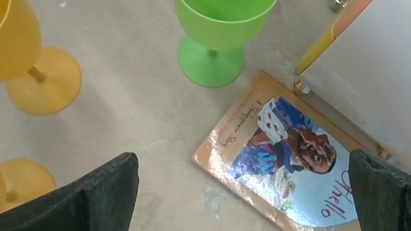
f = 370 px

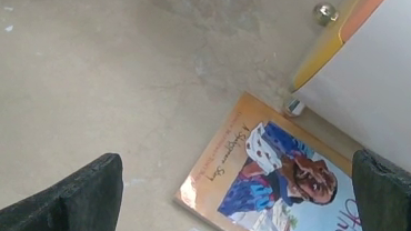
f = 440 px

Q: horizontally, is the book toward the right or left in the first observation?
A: Right.
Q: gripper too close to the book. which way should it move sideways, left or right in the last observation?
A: Left.
